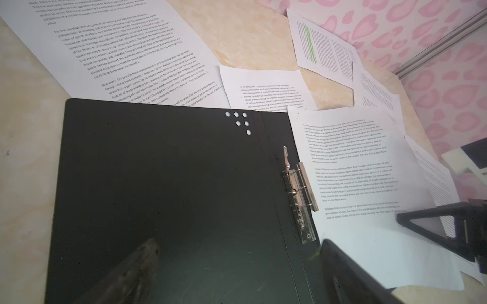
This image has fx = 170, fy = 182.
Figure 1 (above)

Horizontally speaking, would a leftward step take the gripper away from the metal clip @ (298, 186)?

yes

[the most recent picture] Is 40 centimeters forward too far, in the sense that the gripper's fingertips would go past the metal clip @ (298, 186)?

yes

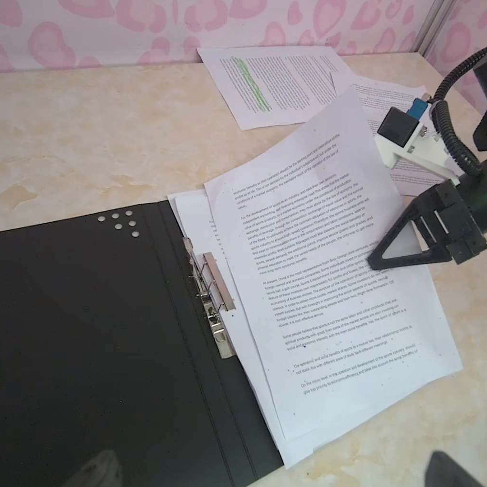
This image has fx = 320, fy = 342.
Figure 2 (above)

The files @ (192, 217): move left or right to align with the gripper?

right

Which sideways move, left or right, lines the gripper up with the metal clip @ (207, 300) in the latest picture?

left

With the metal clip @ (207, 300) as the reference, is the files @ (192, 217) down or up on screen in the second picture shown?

up

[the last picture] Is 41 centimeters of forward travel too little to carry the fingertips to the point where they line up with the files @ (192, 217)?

no

